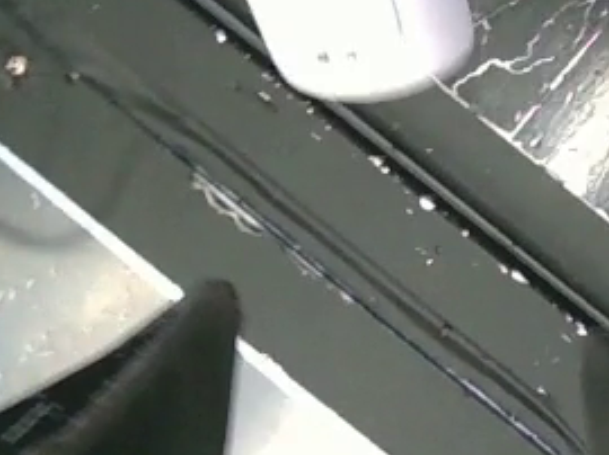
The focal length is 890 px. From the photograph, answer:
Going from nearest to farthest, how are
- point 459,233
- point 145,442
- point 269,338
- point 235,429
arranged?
point 145,442 < point 459,233 < point 269,338 < point 235,429

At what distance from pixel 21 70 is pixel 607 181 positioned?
0.27 meters

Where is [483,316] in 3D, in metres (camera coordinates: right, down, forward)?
(0.079, 0.039, 0.384)

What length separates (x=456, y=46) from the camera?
7.13 inches

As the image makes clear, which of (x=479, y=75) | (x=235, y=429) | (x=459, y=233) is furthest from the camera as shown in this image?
(x=235, y=429)

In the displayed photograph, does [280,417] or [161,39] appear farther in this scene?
[280,417]

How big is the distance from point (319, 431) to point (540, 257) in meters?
0.15

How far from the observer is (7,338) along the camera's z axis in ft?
1.66

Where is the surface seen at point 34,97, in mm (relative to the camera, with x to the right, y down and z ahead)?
(-126, -61, 436)

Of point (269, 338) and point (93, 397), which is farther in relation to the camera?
point (269, 338)

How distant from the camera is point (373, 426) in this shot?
42.6 centimetres

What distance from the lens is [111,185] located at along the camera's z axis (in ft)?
1.43

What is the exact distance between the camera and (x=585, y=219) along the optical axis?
354 mm

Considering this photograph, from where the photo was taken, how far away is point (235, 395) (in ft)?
1.50

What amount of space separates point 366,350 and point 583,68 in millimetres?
164

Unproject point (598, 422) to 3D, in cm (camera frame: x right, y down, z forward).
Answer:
(4.6, 3.1, 13.5)

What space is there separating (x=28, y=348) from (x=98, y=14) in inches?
7.72

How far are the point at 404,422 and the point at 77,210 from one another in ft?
0.63

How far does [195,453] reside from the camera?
0.12 metres

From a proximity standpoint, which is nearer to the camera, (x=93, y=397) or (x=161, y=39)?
(x=93, y=397)

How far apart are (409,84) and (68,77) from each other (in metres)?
0.28

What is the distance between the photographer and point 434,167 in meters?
0.37

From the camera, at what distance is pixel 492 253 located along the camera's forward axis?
0.37 meters
